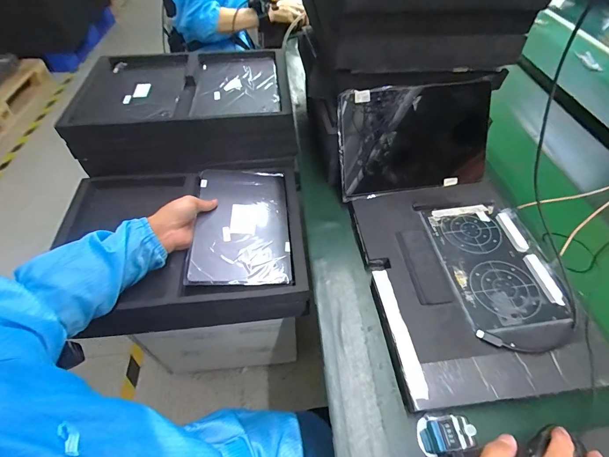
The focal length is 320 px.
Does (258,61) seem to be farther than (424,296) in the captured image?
Yes

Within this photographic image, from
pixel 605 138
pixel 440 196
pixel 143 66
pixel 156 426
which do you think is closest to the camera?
pixel 156 426

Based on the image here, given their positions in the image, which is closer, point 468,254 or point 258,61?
point 468,254

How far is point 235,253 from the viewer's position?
53.2 cm

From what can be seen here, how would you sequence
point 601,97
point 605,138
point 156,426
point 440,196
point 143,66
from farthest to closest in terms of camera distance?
point 601,97, point 605,138, point 143,66, point 440,196, point 156,426

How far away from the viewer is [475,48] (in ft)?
1.588

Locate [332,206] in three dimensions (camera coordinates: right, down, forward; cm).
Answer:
(4.9, -3.9, 57.3)

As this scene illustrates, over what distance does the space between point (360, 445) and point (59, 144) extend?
5.087ft

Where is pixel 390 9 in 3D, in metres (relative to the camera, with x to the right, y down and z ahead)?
(0.111, -0.284, 0.421)

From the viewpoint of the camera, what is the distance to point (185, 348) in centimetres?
83.0

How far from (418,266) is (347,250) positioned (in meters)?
0.109

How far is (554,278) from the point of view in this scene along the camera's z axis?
0.460 m

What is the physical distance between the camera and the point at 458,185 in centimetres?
57.6

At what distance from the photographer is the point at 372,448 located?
36.4cm

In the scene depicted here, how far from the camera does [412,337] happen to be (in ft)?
1.377

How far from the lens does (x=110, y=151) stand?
22.17 inches

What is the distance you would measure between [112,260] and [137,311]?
85mm

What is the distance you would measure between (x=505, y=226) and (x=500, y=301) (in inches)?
5.42

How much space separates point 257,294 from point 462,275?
0.994 feet

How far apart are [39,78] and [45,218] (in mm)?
621

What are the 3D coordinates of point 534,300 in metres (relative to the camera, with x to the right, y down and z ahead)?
(0.312, 0.098, 0.440)

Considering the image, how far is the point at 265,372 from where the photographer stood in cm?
105.5

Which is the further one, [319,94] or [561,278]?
[319,94]
